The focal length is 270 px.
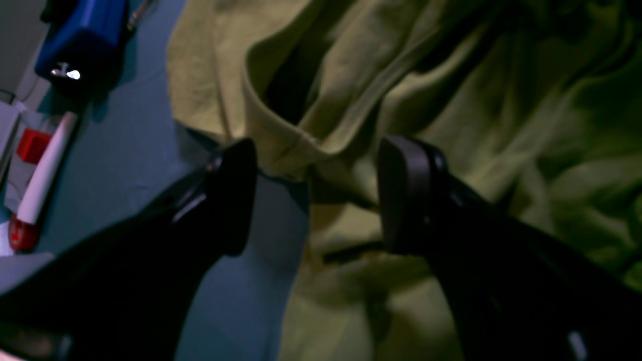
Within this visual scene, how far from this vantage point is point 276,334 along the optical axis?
0.566ft

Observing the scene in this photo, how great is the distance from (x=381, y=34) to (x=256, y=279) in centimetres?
16.5

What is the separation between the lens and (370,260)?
0.149 metres

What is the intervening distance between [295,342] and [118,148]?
245 mm

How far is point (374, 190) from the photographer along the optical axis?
0.147 metres

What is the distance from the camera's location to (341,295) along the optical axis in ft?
0.522

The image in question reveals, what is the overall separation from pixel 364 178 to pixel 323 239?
4.2cm

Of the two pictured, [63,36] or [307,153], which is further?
[63,36]

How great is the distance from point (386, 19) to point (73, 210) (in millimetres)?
331

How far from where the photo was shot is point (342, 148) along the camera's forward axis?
140 mm

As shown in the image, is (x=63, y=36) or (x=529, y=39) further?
(x=63, y=36)

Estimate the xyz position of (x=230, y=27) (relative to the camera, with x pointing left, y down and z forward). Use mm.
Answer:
(60, -98, 170)

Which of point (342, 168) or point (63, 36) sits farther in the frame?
point (63, 36)

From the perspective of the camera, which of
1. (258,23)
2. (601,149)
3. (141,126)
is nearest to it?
(601,149)

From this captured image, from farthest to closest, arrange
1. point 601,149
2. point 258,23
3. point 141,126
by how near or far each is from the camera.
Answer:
point 141,126 > point 258,23 > point 601,149

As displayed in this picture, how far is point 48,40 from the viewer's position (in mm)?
280

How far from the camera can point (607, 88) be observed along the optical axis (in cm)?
11.0

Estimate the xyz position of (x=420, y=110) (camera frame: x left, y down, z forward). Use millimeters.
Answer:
(-49, -38, 142)

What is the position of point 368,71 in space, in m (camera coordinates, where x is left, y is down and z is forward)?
(-0.021, -0.056, 0.136)

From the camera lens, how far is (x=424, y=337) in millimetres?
140

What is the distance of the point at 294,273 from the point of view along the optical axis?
0.575ft

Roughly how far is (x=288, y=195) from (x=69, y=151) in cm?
27.7

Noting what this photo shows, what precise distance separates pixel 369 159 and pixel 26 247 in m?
0.373
